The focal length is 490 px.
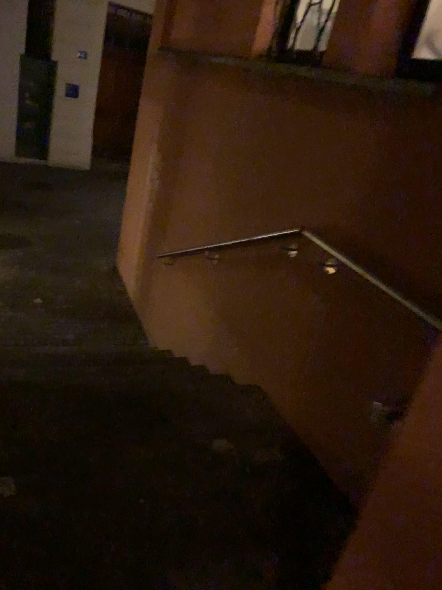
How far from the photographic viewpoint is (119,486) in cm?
174

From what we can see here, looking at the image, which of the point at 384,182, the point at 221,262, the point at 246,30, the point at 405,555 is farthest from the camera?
the point at 246,30

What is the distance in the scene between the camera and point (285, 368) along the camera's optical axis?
233cm

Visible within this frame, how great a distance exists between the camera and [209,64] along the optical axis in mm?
3422

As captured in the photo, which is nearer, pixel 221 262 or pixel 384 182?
pixel 384 182

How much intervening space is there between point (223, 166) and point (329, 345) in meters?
1.59

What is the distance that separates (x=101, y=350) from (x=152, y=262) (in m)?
1.08

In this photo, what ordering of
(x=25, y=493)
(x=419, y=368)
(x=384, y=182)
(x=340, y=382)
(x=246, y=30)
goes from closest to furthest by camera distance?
(x=419, y=368)
(x=25, y=493)
(x=384, y=182)
(x=340, y=382)
(x=246, y=30)

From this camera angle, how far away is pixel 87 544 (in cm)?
150

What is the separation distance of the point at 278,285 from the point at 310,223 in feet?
1.23

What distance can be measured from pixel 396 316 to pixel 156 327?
2770mm

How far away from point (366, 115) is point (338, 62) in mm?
529

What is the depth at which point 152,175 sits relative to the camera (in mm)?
4645

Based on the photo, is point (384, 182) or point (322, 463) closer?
point (384, 182)

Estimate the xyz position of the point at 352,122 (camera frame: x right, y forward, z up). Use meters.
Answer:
(0.54, 1.99, 0.68)

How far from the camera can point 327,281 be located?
6.81 ft

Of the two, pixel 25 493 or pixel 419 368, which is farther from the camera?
pixel 25 493

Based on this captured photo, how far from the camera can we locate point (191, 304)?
139 inches

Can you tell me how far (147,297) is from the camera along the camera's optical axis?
4.50 metres

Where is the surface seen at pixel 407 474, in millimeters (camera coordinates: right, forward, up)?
(312, 818, -310)

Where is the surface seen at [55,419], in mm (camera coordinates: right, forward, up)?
(-680, 2020, -538)

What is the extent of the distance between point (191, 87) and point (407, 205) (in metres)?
2.61

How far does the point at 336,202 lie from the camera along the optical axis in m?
2.06
